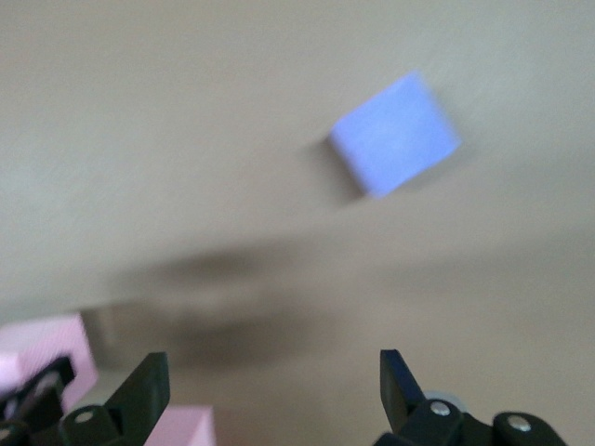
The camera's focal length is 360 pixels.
Suppose each object is pasted where the other one was. Is the pale pink block at (32,344) now to the left or right of the light blue block at (397,134)?
Right.
Taking the top-left corner as the origin, which would have the minimum y pixel coordinate, the pale pink block at (32,344) or the light blue block at (397,134)?
The light blue block.
If the pale pink block at (32,344) and the light blue block at (397,134) traded places, would the pale pink block at (32,344) end up to the right or left of the light blue block at (397,134)?
Right.
